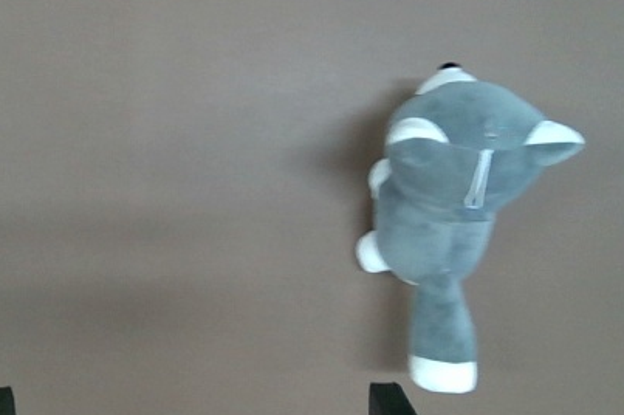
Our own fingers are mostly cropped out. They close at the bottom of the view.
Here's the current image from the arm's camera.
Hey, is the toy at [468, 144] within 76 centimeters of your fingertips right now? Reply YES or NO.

YES.

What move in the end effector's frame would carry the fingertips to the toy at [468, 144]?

Right: 18.3 centimeters; up: 5.2 centimeters; forward: 27.4 centimeters.

